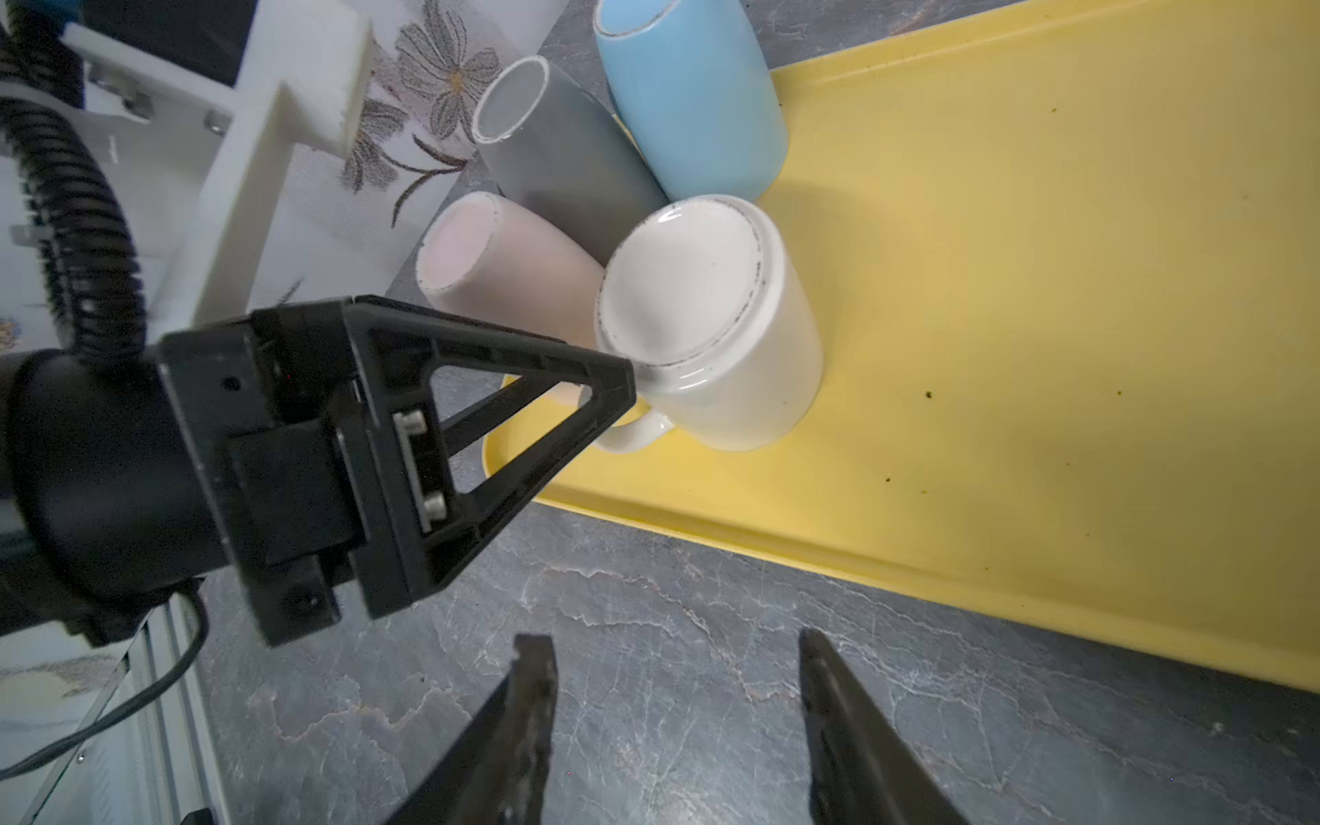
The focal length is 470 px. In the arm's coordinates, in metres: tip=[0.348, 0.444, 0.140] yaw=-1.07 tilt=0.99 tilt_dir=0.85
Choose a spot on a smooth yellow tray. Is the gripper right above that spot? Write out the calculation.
Smooth yellow tray: at (1042, 201)
Going straight down, the gripper lands at: (808, 645)
Offset right in the image: about 0.126 m
Offset up in the image: about 0.166 m
Image right, in the arm's axes = (cos(yaw), sin(yaw)) = (cos(-1.07), sin(-1.07)) = (0.480, -0.877)
Image up, in the arm's axes = (-sin(yaw), cos(yaw)) = (0.877, 0.480)
Move = offset right * image right + offset up * image up = 0.126 * (0.480, -0.877) + 0.166 * (0.877, 0.480) = (0.206, -0.031) m
Target = tip + move = (0.348, 0.444) + (0.206, -0.031) = (0.554, 0.413) m
Length of the move = sqrt(0.206^2 + (-0.031)^2) = 0.208 m
Lined up (within 0.02 m)? 0.208 >= 0.02, so no
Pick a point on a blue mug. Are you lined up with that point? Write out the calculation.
Blue mug: at (680, 49)
Going straight down, the gripper lands at: (808, 645)
Offset right in the image: about -0.005 m
Offset up in the image: about 0.230 m
Image right, in the arm's axes = (cos(yaw), sin(yaw)) = (cos(-1.07), sin(-1.07)) = (0.480, -0.877)
Image up, in the arm's axes = (-sin(yaw), cos(yaw)) = (0.877, 0.480)
Move = offset right * image right + offset up * image up = -0.005 * (0.480, -0.877) + 0.230 * (0.877, 0.480) = (0.199, 0.115) m
Target = tip + move = (0.348, 0.444) + (0.199, 0.115) = (0.547, 0.559) m
Length of the move = sqrt(0.199^2 + 0.115^2) = 0.230 m
Lined up (within 0.02 m)? 0.230 >= 0.02, so no
